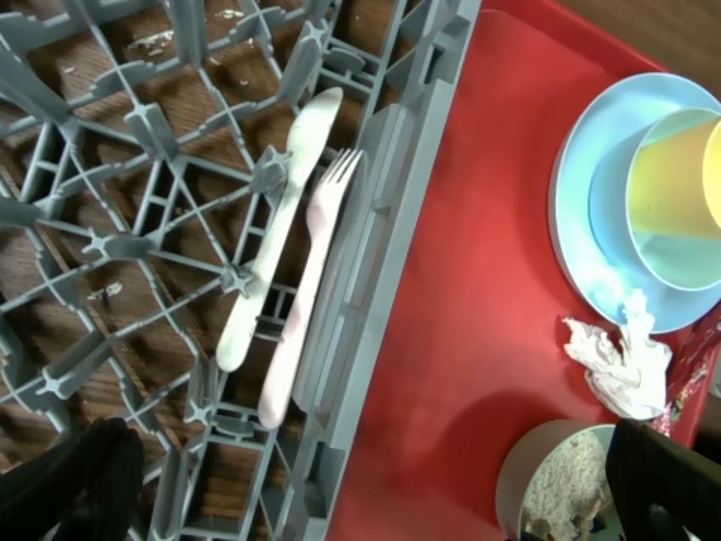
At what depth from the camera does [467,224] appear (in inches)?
12.57

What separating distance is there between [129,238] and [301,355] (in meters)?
0.103

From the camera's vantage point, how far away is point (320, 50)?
0.672 ft

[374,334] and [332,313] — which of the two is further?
[332,313]

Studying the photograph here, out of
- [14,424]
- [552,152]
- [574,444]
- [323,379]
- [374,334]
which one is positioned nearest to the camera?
[374,334]

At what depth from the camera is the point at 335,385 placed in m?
0.217

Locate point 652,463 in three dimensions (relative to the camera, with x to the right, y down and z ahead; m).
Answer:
(0.048, 0.032, 0.078)

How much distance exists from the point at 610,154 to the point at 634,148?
1.11 inches

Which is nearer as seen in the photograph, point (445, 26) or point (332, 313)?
point (445, 26)

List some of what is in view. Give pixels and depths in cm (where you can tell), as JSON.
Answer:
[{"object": "pale blue bowl", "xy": [652, 260]}, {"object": "white spoon", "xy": [281, 226], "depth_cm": 25.6}, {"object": "blue plate", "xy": [580, 187], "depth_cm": 33.5}, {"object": "yellow cup", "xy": [718, 173], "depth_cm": 27.0}, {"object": "napkin", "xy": [622, 368], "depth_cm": 33.0}]

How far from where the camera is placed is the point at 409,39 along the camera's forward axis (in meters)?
0.289

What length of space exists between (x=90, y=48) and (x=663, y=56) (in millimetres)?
388

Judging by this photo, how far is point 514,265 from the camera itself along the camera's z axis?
330 millimetres

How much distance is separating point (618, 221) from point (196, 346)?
0.267 meters

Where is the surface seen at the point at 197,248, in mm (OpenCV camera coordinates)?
(-89, -12, 271)

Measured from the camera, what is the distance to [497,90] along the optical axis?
321 mm

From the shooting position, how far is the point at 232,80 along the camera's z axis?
276 millimetres

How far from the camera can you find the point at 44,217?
24.0cm
